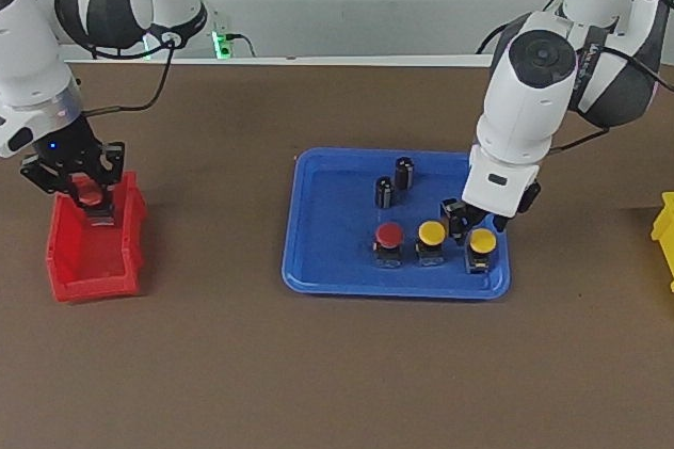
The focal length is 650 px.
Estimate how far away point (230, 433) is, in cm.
84.5
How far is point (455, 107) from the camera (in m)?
1.183
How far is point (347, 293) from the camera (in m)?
0.961
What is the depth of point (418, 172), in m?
1.087
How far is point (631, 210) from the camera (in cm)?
105.3
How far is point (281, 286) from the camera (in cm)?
96.6
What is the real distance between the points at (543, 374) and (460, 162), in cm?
36.7
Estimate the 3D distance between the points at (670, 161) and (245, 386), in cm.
78.0
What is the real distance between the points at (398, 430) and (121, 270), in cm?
44.6
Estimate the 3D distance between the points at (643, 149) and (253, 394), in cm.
75.8
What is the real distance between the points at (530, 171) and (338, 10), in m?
1.313
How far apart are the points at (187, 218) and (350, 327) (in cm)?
32.2
